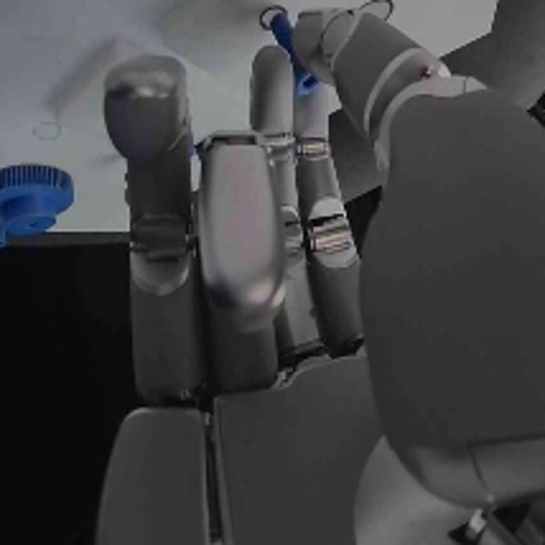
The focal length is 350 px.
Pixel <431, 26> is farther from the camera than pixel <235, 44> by 2.5 centimetres.
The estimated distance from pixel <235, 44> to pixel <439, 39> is 14.0 centimetres.
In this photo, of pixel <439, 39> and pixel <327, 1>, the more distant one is pixel <439, 39>.
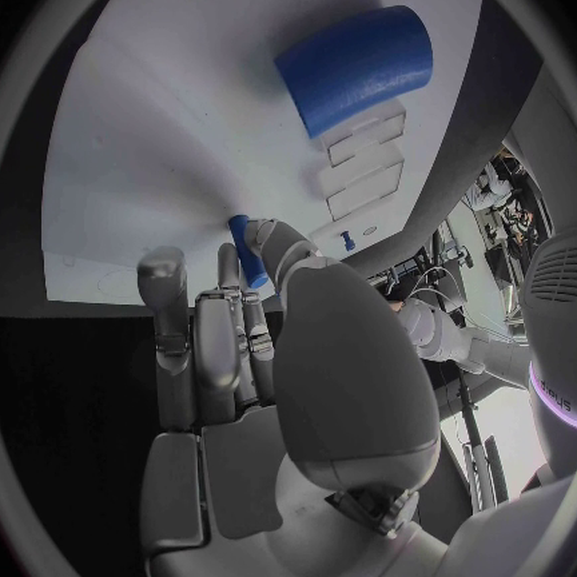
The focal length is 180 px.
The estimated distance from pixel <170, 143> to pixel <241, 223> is 6.4 centimetres.
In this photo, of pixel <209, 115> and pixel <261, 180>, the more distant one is pixel <261, 180>.
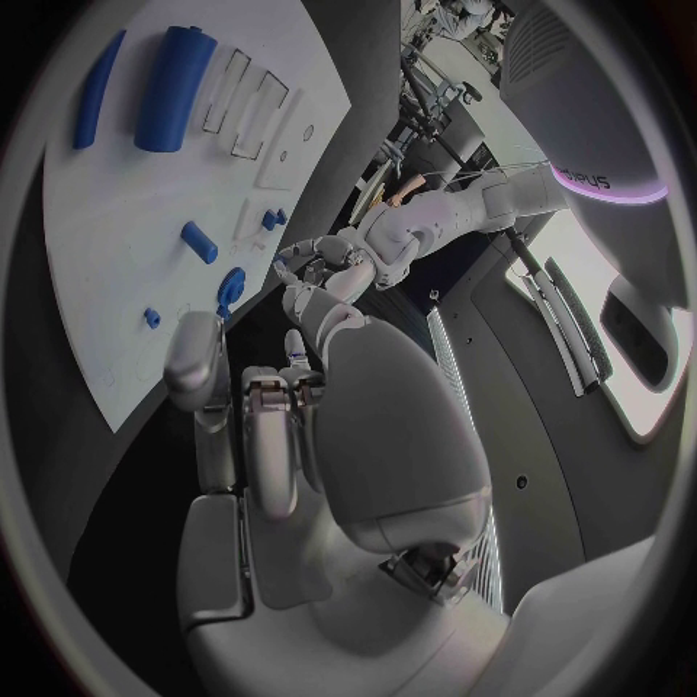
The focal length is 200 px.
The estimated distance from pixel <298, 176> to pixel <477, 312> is 252.1 centimetres.
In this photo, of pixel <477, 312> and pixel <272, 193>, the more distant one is pixel <477, 312>.
